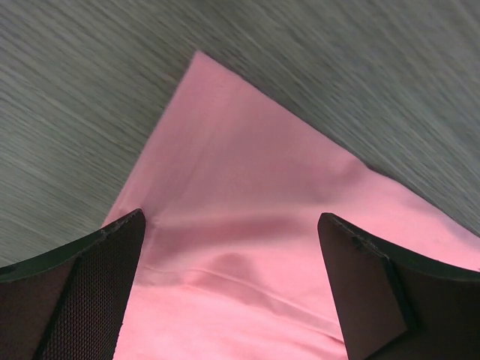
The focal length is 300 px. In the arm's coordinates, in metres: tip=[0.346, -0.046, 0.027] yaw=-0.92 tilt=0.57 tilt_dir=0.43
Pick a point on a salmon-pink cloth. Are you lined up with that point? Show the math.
Salmon-pink cloth: pixel (234, 180)
Going straight down, the gripper lands at: (230, 206)
Gap right in the picture ≈ 0.002 m
Gap up in the picture ≈ 0.015 m
Picture right, in the arm's axes = (cos(yaw), sin(yaw)) = (cos(-0.92), sin(-0.92)) = (0.606, -0.796)
Picture up, in the arm's axes = (-sin(yaw), cos(yaw)) = (0.796, 0.606)
Move = gap right × picture right + gap up × picture up = 0.002 × (0.606, -0.796) + 0.015 × (0.796, 0.606) = (0.013, 0.007) m
New position = tip + move = (0.346, -0.046) + (0.013, 0.007) = (0.359, -0.039) m
Length of the move = √(0.013² + 0.007²) = 0.015 m
Lined up (within 0.02 m)? 0.015 < 0.02, so yes
